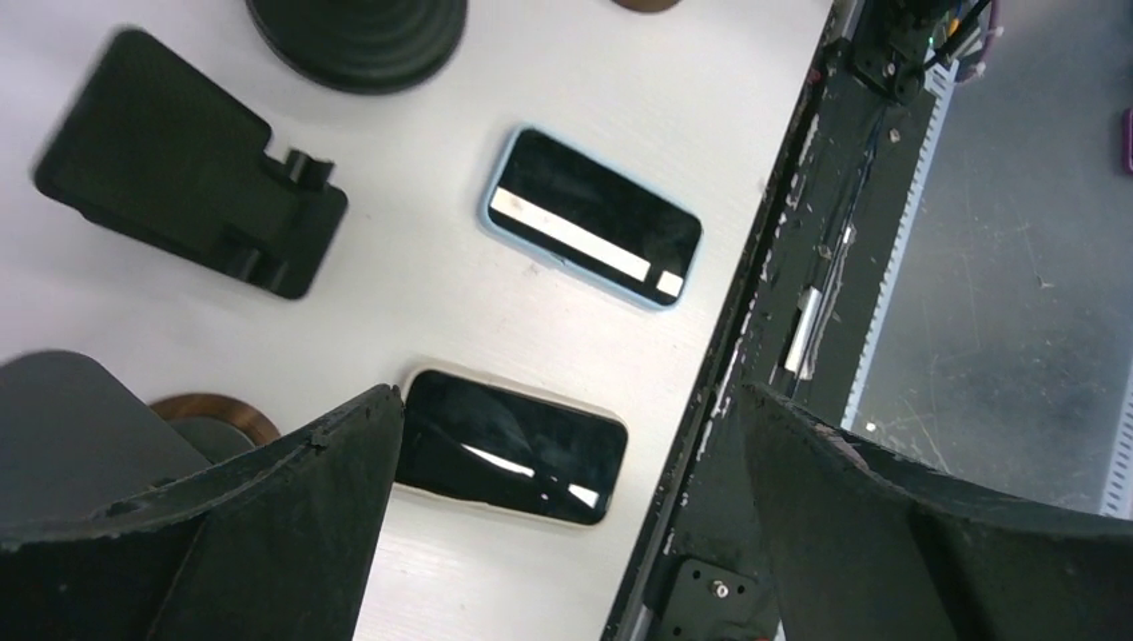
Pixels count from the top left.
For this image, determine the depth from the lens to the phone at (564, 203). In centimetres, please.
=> Roughly 37.5 centimetres.
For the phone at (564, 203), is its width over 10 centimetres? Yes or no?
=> No.
